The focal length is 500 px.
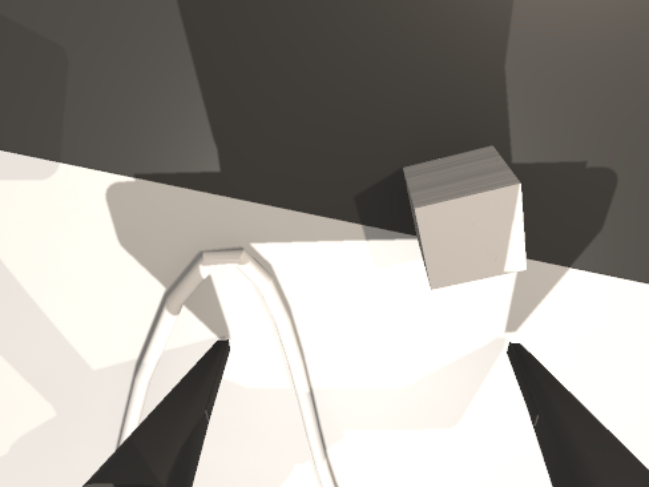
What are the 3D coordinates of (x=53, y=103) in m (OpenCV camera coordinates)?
(-0.069, -0.036, 0.132)

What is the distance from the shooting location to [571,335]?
0.168m

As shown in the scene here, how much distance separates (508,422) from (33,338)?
17.9 cm

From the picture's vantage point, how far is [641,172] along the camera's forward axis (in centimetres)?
13.7

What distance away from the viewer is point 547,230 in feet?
0.484

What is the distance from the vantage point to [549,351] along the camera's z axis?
172 millimetres

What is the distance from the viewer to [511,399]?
0.185 m

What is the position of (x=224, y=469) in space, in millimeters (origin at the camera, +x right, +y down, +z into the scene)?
(-43, 97, 210)

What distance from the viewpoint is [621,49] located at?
0.399 feet

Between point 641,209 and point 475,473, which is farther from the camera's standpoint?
point 475,473

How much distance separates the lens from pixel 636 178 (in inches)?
5.45

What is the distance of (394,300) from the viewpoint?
16.2cm

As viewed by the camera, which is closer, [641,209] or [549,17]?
[549,17]

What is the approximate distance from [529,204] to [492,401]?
0.274 feet

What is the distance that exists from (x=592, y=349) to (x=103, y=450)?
0.196 meters

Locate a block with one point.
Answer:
(467, 217)

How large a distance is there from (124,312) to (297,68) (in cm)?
9.8
